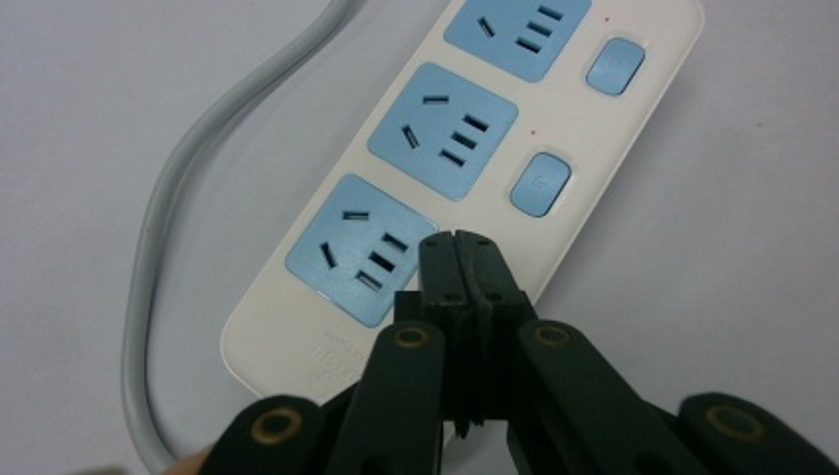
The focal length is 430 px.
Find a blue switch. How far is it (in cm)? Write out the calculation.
Pixel: (547, 175)
Edge pixels: (522, 211), (557, 158)
Span in pixels = √((557 - 522)² + (211 - 158)²) = 64 px
Actual span ≈ 1.8 cm
Depth = focal length · actual span / span in pixels = 430 · 1.8 / 64 = 12.1 cm
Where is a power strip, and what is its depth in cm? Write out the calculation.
Pixel: (487, 149)
Edge pixels: (368, 120), (561, 256)
Span in pixels = √((561 - 368)² + (256 - 120)²) = 236 px
Actual span ≈ 6.9 cm
Depth = focal length · actual span / span in pixels = 430 · 6.9 / 236 = 12.6 cm
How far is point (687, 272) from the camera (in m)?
0.135
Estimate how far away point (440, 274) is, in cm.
8.5
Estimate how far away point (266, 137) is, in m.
0.168
